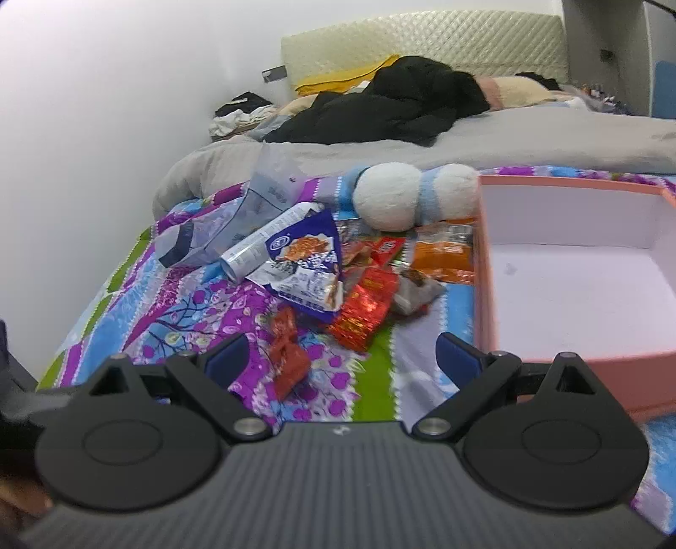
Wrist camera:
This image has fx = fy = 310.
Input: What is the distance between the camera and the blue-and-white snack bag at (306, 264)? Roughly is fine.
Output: about 44 cm
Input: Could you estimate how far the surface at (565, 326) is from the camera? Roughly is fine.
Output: about 30 cm
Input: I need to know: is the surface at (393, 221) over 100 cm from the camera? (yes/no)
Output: no
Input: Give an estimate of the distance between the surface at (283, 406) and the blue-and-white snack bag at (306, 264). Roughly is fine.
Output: about 20 cm
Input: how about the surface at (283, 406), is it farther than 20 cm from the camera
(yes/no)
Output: yes
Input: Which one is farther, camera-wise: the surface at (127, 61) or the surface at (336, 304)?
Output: the surface at (127, 61)
